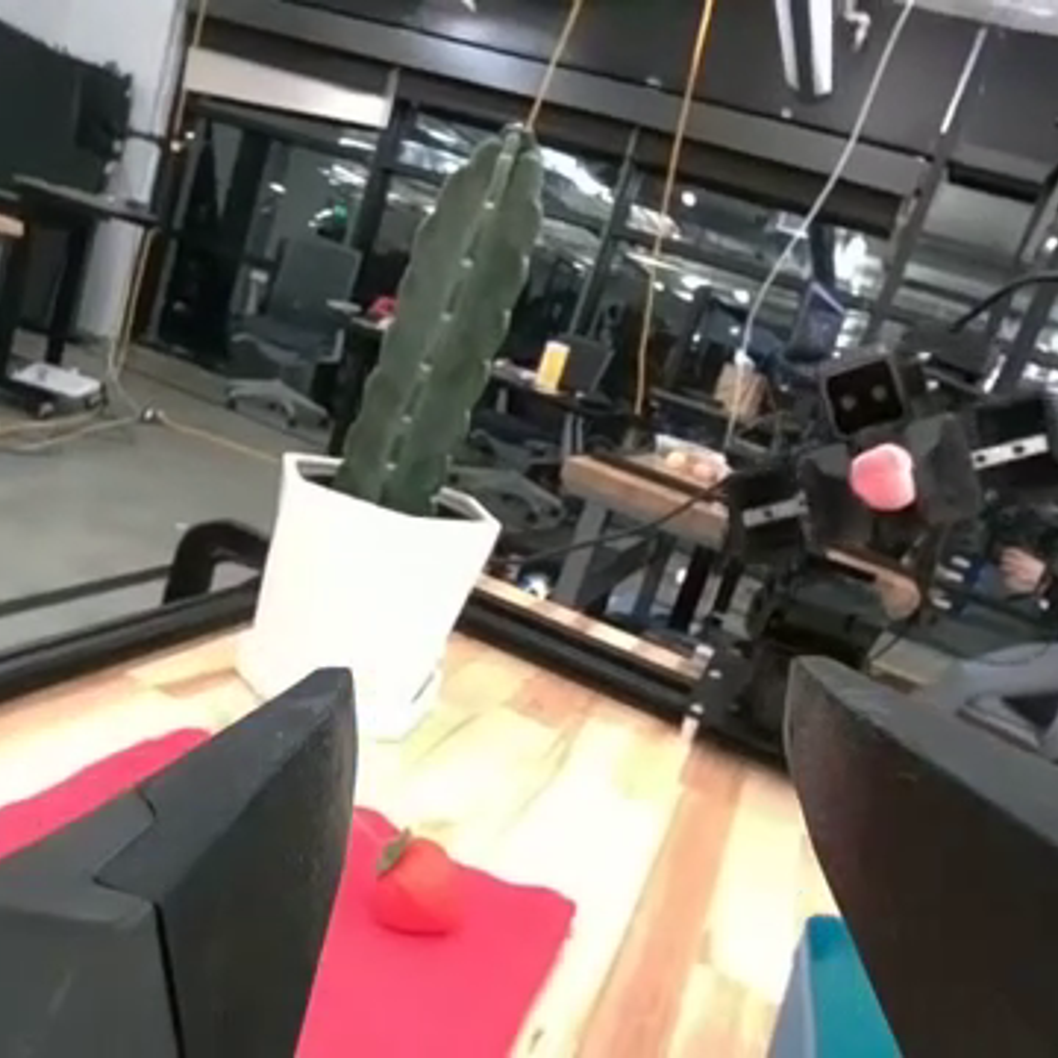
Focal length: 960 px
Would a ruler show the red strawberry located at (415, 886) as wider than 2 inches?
No
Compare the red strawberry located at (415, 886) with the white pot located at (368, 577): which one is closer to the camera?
the red strawberry
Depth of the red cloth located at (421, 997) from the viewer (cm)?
Around 37.7 centimeters.
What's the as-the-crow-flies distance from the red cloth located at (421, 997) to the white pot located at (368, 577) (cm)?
Best guess: 23.6 centimeters.
